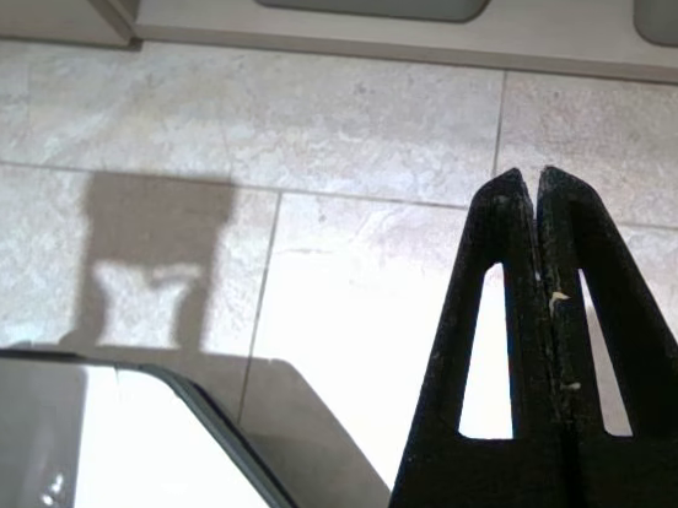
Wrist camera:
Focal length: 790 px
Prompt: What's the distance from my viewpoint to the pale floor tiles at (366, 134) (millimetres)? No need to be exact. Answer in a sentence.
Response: It's roughly 770 millimetres from the lens.

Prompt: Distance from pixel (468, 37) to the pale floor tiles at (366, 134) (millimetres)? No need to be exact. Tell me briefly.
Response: 134 millimetres

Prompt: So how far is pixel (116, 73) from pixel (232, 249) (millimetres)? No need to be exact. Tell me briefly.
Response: Approximately 226 millimetres.

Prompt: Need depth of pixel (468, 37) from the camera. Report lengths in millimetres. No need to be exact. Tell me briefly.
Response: Depth: 733 millimetres.

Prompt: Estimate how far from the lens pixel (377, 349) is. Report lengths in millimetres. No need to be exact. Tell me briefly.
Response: Estimated at 722 millimetres.

